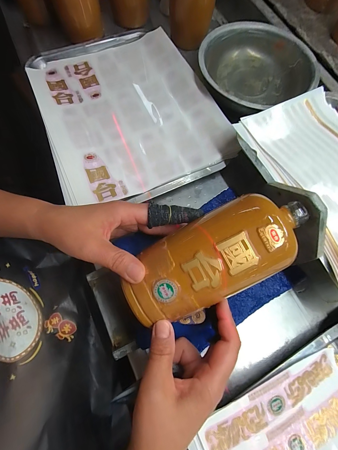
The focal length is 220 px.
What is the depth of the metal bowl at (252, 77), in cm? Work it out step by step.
Edges: (209, 92), (310, 50)
Actual size: about 18.7 cm
Size in the image = sqrt((310 - 209)^2 + (92 - 50)^2) = 109 px
Distance = focal length * actual size / size in the image = 220 * 18.7 / 109 = 37.7 cm
